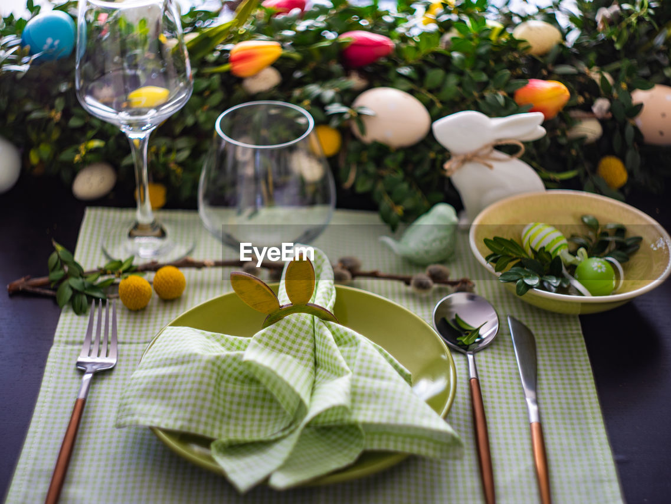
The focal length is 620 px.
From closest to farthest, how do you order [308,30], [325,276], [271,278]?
[325,276] < [271,278] < [308,30]

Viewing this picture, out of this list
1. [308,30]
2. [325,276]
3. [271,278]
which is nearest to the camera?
[325,276]

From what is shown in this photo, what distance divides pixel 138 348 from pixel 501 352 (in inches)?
13.0

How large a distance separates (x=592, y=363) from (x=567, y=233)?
0.16m

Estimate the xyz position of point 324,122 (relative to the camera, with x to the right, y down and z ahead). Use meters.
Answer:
(-0.01, -0.16, 0.74)

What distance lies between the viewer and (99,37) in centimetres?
56

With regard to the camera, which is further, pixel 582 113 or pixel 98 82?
pixel 582 113

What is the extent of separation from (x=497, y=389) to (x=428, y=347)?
0.24 feet

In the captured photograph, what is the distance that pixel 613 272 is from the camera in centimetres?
59

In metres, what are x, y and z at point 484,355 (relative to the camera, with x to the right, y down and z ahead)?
(0.13, 0.09, 0.56)

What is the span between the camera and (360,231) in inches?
29.3

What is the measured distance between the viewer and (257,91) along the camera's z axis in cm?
74

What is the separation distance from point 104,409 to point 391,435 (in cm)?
24

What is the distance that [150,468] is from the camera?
441 mm

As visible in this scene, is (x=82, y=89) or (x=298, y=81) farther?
(x=298, y=81)

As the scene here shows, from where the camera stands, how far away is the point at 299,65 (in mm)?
773

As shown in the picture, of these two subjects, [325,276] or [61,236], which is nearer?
[325,276]

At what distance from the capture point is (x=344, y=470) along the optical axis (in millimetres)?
402

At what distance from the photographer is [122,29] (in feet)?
1.81

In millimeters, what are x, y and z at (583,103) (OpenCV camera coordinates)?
(312, -187, 776)

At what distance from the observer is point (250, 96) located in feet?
2.47

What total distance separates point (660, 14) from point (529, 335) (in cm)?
50

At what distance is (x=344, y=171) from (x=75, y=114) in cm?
33
